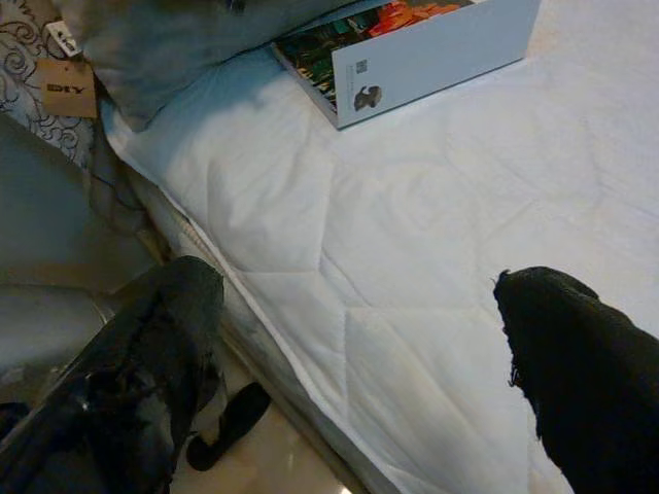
The spot at pixel x=325, y=287 appears at a camera distance of 30.4 centimetres.
The spot at pixel x=285, y=187 sits 34.2 centimetres from the camera.
distance from the spot at pixel x=546, y=54 to the spot at pixel x=122, y=163 is roughly 46.6 centimetres
Measured from the camera, the farther of the spot at pixel x=141, y=328 and the spot at pixel x=546, y=54 is the spot at pixel x=546, y=54.
The extra depth of the spot at pixel x=122, y=163 over the spot at pixel x=643, y=244 is 21.7 centimetres.
The z-distance from the camera to the spot at pixel x=268, y=91 is 39.6 centimetres.
